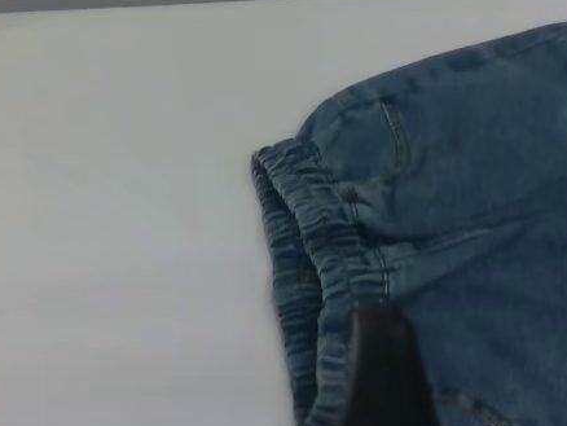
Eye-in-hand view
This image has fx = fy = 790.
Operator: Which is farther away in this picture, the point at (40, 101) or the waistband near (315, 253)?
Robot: the point at (40, 101)
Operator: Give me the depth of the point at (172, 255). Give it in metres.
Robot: Looks like 0.542 m.
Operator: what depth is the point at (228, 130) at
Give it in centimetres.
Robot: I'd estimate 61.2 cm.
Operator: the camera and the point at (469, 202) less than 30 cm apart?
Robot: No.
